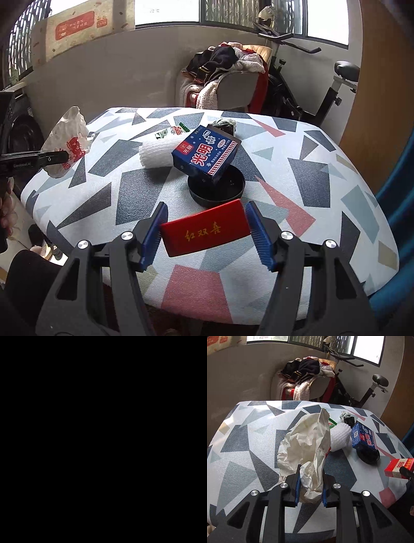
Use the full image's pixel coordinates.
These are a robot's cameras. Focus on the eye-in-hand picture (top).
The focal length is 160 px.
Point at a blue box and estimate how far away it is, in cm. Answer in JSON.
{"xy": [207, 152], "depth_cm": 25.1}
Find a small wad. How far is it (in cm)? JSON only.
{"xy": [225, 123], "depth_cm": 38.7}
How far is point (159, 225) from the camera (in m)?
0.10
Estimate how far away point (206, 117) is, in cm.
51.2
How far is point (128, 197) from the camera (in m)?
0.25
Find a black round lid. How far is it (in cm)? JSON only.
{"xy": [217, 189], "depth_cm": 26.1}
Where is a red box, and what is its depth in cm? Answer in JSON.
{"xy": [204, 235], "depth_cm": 8.9}
